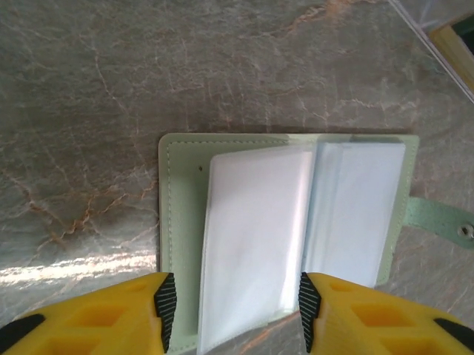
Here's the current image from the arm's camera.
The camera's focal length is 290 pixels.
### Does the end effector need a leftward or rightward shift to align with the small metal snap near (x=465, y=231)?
right

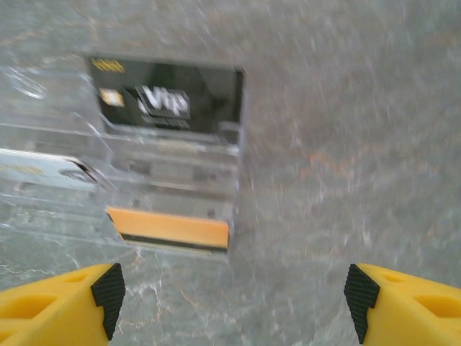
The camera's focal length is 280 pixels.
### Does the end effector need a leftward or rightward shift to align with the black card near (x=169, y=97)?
left

